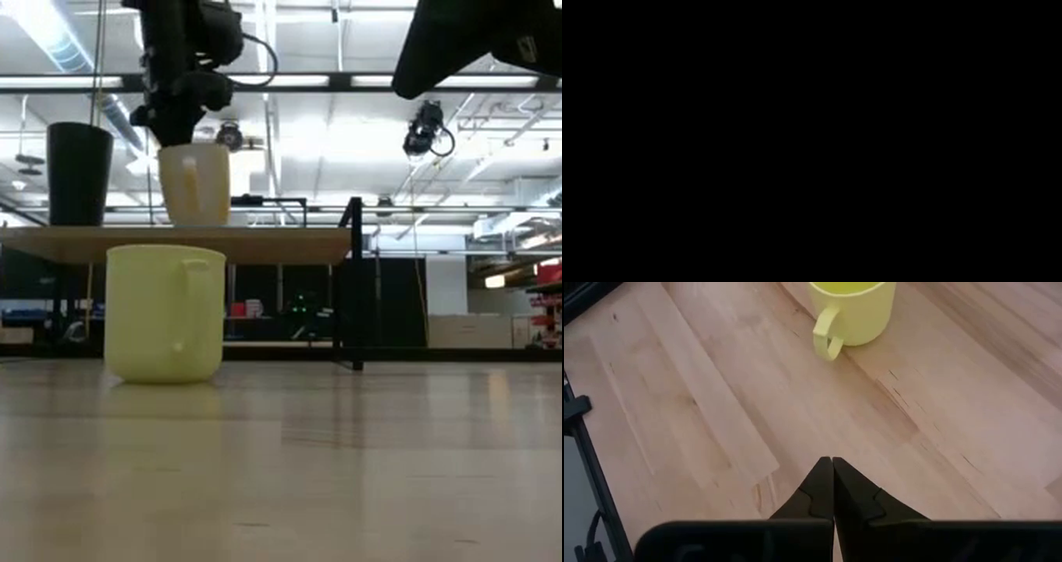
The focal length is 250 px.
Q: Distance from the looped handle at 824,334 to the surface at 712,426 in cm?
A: 17.8
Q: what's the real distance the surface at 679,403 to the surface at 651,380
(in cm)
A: 6.2
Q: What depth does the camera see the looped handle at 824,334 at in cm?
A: 22.2
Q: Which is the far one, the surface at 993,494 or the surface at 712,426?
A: surface at 712,426
